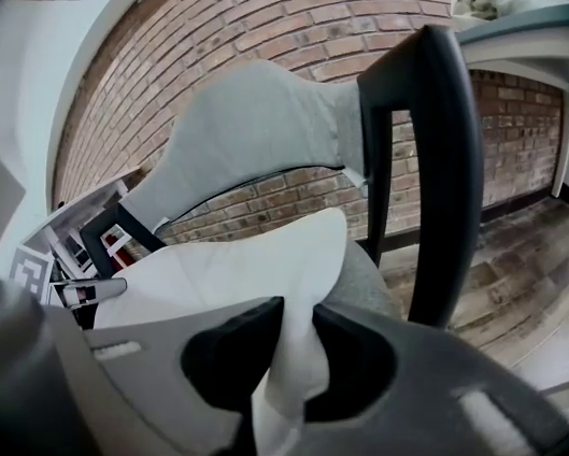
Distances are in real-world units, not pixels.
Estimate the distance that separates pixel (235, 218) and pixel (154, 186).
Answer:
39.8 cm
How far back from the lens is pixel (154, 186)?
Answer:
31.6 cm
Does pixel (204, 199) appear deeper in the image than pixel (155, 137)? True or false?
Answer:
false
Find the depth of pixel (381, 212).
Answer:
18.2 cm
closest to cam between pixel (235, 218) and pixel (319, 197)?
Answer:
pixel (319, 197)
